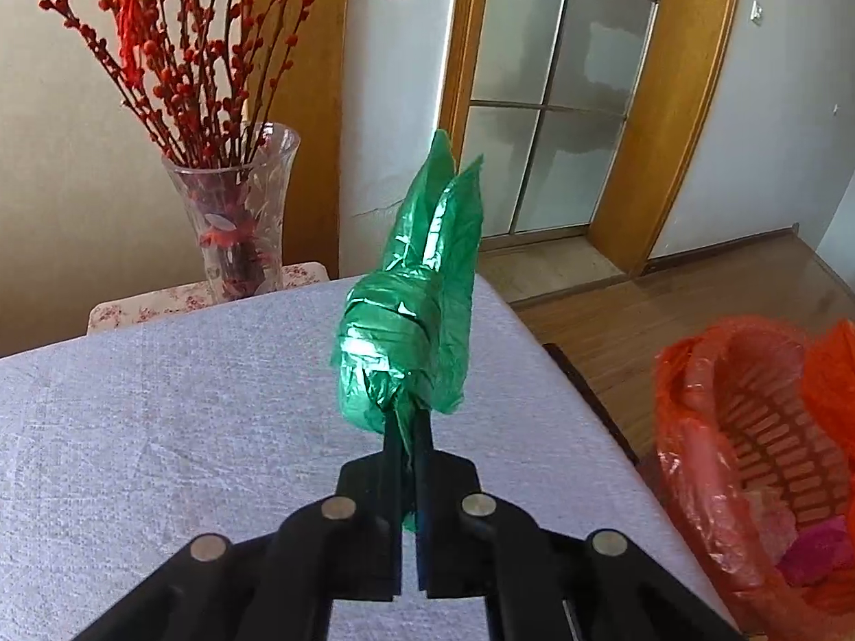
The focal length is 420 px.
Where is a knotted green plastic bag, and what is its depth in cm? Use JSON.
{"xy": [403, 336], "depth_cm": 11.7}
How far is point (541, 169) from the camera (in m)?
1.35
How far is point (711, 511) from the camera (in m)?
0.16
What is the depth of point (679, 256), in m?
1.61
